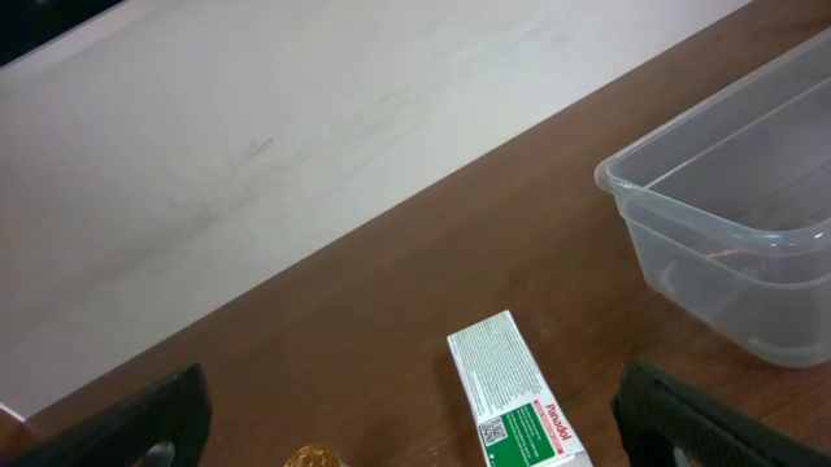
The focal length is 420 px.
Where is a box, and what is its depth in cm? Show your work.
Pixel: (529, 439)
Opposite edges: (475, 423), (546, 387)
Size in the image = sqrt((546 - 475)^2 + (423 - 387)^2) = 80 px
Actual size: about 4.7 cm
Distance = focal length * actual size / size in the image = 420 * 4.7 / 80 = 24.7 cm
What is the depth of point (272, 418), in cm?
38.3
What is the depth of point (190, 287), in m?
0.616
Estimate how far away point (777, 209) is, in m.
0.309
